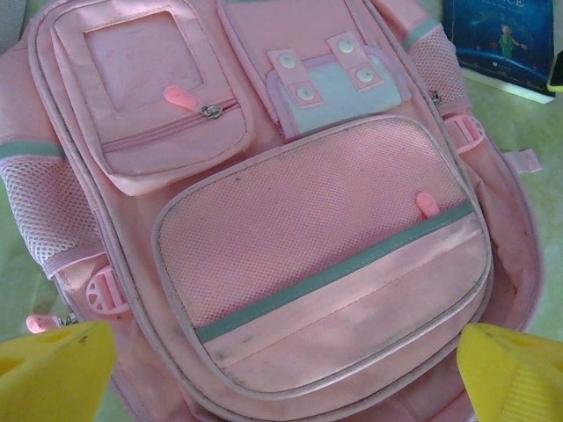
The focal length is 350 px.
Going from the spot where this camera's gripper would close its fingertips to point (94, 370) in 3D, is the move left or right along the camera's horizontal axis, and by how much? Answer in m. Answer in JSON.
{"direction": "left", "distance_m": 0.048}

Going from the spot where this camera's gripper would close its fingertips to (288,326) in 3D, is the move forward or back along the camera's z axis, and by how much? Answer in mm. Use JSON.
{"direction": "forward", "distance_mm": 116}

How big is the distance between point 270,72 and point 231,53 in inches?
1.41

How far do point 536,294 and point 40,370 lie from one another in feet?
0.909

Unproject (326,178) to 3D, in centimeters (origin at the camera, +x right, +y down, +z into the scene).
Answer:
(3.1, -2.3, 23.9)

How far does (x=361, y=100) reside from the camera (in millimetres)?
275

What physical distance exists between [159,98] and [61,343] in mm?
206

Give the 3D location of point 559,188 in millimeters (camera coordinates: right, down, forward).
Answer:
(309, -25, 380)

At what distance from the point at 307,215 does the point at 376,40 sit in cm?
17.6

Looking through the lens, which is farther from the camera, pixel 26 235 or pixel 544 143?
pixel 544 143

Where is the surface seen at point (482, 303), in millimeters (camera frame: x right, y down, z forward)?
(147, 68, 250)

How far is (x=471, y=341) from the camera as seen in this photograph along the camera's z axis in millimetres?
88

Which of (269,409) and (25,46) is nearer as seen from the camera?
(269,409)

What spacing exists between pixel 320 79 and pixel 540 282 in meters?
0.214

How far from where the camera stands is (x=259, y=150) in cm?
24.9

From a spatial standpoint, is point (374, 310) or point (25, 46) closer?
point (374, 310)

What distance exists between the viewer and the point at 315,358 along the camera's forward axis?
0.209 meters

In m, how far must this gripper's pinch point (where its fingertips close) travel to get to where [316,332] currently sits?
0.129

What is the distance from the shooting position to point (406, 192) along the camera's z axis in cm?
24.8

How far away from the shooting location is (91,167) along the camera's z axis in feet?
0.746

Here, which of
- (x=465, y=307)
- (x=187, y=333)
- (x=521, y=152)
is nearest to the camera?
(x=187, y=333)

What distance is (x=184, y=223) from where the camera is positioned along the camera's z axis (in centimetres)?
21.9

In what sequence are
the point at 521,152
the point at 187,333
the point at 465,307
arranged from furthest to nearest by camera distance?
the point at 521,152 > the point at 465,307 > the point at 187,333

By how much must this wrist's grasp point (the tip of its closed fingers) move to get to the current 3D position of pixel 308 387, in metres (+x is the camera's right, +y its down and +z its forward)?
(0.015, 0.075, 0.109)

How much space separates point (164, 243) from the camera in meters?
0.217

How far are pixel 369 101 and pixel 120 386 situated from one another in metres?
0.272

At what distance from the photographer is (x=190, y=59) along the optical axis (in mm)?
261
